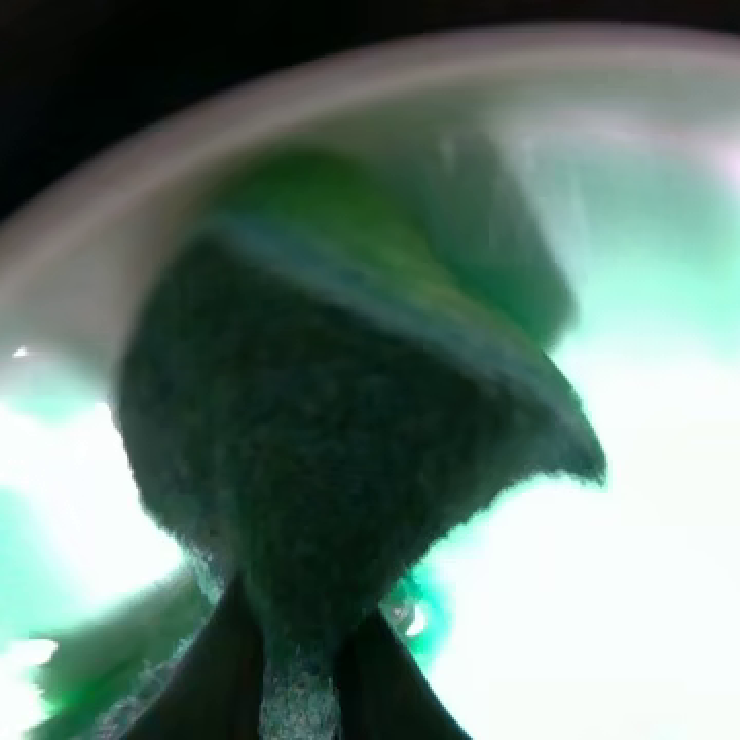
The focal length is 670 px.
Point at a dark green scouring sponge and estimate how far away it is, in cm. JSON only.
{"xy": [344, 401], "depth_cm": 7.9}
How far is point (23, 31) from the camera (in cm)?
7.5
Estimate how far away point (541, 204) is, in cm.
8.8
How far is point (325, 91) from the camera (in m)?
0.078
